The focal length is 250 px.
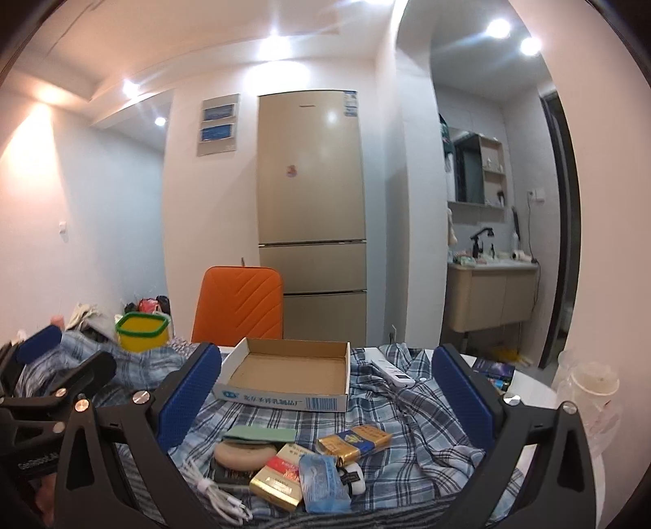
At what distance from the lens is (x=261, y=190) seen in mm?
1149

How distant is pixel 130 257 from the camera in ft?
8.349

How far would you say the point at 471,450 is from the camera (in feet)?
0.687

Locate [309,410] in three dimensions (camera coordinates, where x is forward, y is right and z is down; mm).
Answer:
(366, -25, 227)

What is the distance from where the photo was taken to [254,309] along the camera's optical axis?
78.1 cm

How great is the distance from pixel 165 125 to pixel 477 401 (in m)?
3.355

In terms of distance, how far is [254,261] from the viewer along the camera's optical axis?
1723 mm

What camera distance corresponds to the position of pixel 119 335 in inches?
17.24

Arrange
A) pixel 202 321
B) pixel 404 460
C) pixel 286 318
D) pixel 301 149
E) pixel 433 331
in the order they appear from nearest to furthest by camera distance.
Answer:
pixel 404 460 → pixel 202 321 → pixel 301 149 → pixel 286 318 → pixel 433 331

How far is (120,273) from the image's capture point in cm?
237.8

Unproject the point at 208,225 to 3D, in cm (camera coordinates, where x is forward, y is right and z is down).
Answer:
(167.0, -85.3, -34.4)

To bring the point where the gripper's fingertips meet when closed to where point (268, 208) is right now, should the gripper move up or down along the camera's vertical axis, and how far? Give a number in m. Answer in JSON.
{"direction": "up", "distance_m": 0.347}

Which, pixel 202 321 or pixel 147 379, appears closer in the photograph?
pixel 147 379

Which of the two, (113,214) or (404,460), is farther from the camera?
(113,214)

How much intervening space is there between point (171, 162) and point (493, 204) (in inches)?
102.47

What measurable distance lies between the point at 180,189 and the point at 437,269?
6.149 ft

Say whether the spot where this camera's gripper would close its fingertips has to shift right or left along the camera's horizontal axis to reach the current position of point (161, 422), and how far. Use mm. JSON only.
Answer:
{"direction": "left", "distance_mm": 52}

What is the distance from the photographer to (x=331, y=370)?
0.493m

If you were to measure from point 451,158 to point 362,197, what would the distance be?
101.2 centimetres

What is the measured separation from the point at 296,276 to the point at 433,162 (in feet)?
3.220

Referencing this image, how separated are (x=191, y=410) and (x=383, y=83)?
1.963m

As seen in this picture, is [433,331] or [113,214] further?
[113,214]

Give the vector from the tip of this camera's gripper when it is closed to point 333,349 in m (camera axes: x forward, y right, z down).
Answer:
(0.404, 0.017, 0.134)

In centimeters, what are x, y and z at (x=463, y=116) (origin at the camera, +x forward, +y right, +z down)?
(156.7, 116.8, -131.3)

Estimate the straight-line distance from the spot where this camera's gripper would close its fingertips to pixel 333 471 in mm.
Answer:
179

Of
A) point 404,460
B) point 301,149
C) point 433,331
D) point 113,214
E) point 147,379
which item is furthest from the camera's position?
point 113,214

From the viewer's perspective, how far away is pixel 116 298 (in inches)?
90.60
